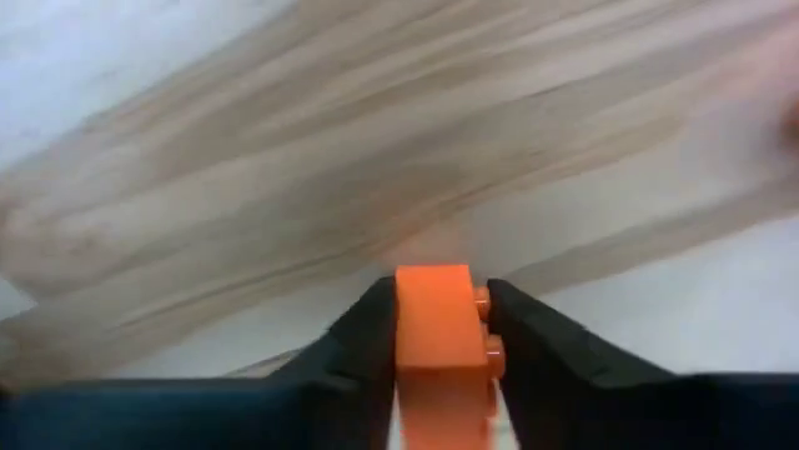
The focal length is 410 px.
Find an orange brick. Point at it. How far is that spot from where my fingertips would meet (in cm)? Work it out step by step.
Where the fingertips would meet: at (440, 299), depth ≈ 11.0 cm
Orange brick: at (440, 350), depth ≈ 8.5 cm
Ahead = object depth - fingertip depth = 8.5 - 11.0 = -2.5 cm
Right of the fingertips ≈ -0.2 cm
Down from the fingertips ≈ 0.6 cm
Distance = sqrt(ahead^2 + right^2 + down^2) = sqrt((-2.5)^2 + (-0.2)^2 + 0.6^2) = 2.6 cm
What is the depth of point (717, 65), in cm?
8.7
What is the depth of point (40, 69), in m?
0.071
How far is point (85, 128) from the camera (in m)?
0.078
